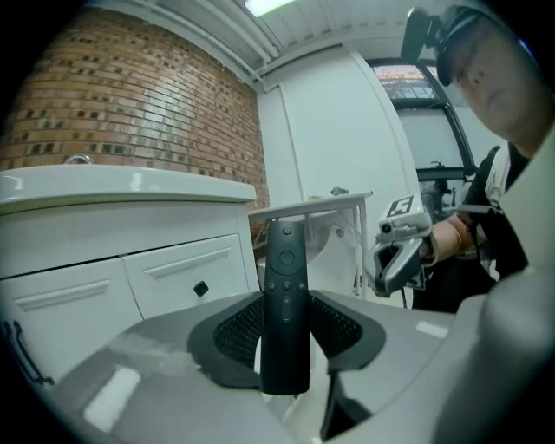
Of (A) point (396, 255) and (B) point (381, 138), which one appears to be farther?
(B) point (381, 138)

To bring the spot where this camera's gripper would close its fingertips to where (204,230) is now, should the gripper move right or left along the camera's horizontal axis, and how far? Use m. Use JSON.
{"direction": "left", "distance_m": 0.197}

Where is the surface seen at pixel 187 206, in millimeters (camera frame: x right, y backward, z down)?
(-214, -267, -39)

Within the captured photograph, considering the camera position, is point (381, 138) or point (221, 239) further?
point (381, 138)

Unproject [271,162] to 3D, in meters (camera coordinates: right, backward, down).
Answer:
(-0.085, -1.319, -0.651)

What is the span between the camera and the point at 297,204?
0.578 meters

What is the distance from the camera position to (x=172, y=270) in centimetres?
21.7

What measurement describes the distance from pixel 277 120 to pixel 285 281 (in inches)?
64.69

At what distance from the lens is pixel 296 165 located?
1185 mm

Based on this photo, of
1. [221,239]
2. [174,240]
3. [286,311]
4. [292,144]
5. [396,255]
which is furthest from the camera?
[292,144]

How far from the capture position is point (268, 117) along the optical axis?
1.292 m

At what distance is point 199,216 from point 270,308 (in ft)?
0.934

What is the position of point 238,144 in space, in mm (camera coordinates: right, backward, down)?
(-384, -1067, -730)

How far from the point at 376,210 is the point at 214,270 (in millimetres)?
1106

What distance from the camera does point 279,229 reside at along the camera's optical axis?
4.87 inches

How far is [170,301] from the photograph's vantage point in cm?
19.9

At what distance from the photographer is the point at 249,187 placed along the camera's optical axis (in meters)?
0.409

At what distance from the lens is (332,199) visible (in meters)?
0.516

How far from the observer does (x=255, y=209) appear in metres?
1.200

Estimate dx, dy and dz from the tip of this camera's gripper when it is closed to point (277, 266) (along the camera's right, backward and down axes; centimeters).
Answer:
(-1.0, -0.2, -1.5)

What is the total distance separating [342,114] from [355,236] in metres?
1.083

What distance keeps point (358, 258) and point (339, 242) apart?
17.3 cm

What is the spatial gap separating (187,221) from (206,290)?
0.547 feet

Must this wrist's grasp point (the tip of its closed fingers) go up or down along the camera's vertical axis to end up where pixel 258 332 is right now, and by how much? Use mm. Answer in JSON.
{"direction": "down", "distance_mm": 37}

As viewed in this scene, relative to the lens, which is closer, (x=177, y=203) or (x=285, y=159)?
(x=177, y=203)

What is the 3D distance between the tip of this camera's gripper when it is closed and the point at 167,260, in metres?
0.258

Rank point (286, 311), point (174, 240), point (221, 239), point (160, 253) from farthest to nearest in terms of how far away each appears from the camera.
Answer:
point (221, 239) → point (174, 240) → point (160, 253) → point (286, 311)
